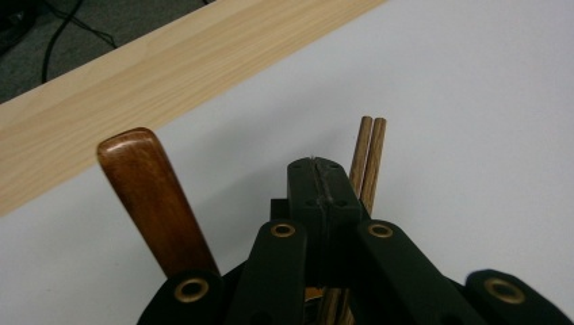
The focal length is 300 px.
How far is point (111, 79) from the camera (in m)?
0.217
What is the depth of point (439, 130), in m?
0.177
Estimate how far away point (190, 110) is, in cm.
18.4
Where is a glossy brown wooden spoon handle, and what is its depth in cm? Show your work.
Position in the image: (134, 161)
Edges: (134, 220), (183, 196)
Size in the image = √((183 − 134)² + (220 − 196)²) = 55 px
Actual size ≈ 1.4 cm
Depth = focal length × actual size / size in the image = 300 × 1.4 / 55 = 7.6 cm
